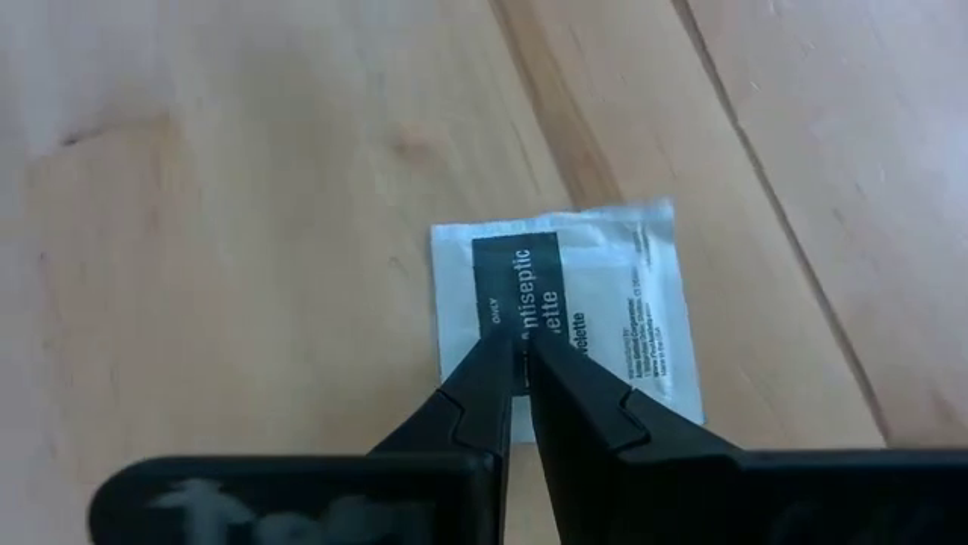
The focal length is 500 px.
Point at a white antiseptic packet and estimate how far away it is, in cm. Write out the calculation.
Location: (569, 273)
Endpoints: (439, 338), (685, 311)
Size in the image = √((685 - 439)² + (338 - 311)²) = 247 px
Real size ≈ 5.6 cm
Depth = focal length × real size / size in the image = 500 × 5.6 / 247 = 11.3 cm
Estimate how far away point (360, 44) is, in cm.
12.7
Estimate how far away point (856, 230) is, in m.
0.11
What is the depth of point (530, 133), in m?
0.12
